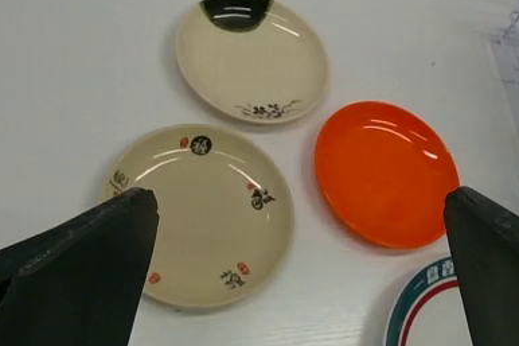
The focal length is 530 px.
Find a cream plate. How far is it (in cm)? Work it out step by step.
Position in the image: (223, 195)
Endpoints: (169, 128), (241, 298)
Size in pixels = sqrt((241 - 169)^2 + (298 - 128)^2) = 185 px
Actual size ≈ 14.7 cm
Distance = focal length * actual size / size in pixels = 530 * 14.7 / 185 = 42.1 cm
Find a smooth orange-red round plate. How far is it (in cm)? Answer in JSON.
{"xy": [387, 173], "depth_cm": 50.0}
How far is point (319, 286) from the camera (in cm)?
42.5
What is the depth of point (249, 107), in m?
0.481
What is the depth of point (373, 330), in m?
0.425
